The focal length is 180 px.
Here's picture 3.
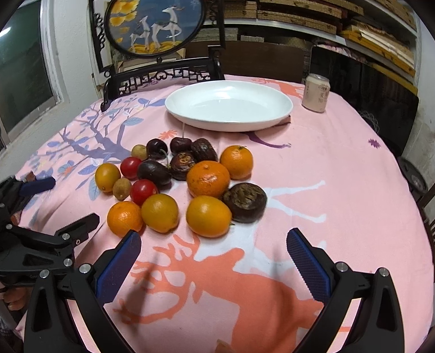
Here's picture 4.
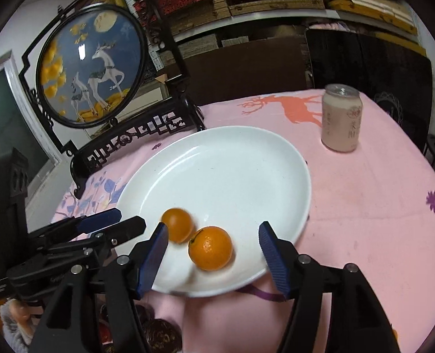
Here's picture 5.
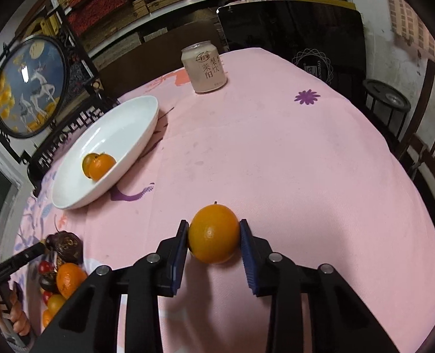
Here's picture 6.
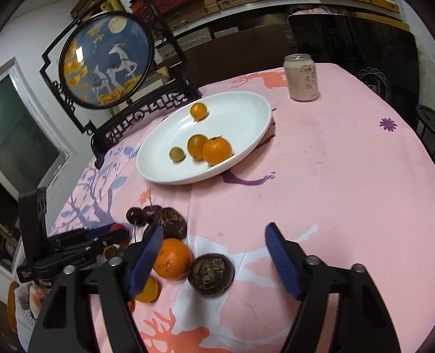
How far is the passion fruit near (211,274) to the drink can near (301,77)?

about 33.6 cm

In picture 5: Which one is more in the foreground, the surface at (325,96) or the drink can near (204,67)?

the surface at (325,96)

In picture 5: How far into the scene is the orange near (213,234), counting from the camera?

about 10.0 cm

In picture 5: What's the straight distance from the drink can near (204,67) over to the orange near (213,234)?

about 26.3 cm

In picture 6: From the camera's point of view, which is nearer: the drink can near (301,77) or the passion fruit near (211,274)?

the passion fruit

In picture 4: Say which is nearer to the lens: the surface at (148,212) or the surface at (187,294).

the surface at (187,294)

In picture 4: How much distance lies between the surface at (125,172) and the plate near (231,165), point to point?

about 24.7 cm

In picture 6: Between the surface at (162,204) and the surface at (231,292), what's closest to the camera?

the surface at (231,292)

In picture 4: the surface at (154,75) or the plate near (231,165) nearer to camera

the plate near (231,165)

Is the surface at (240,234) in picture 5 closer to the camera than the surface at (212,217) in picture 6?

yes

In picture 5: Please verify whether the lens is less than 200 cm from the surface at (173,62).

yes

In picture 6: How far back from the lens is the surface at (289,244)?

about 8.6 cm

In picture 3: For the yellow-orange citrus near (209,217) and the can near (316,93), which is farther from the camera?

the can

